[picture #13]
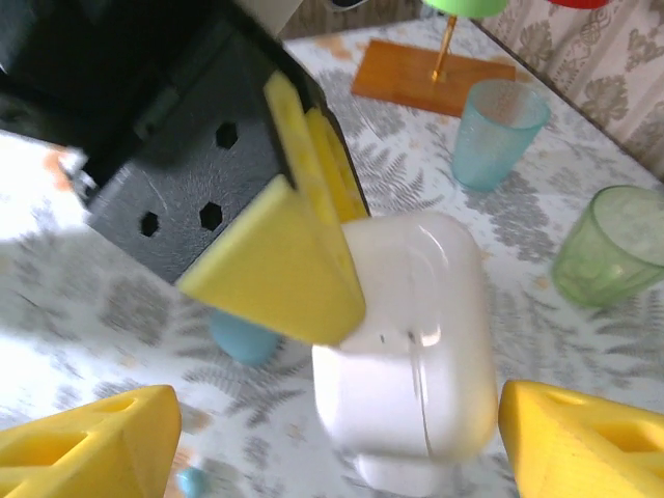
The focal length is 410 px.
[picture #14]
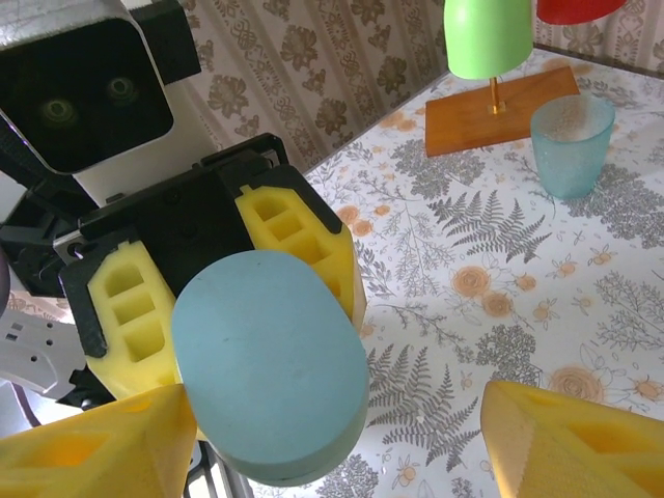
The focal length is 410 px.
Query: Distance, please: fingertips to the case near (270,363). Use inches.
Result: around 0.7 inches
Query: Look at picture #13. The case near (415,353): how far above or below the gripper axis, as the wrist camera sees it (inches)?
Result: 0.5 inches up
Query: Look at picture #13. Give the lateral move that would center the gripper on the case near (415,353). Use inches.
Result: 0.6 inches to the right
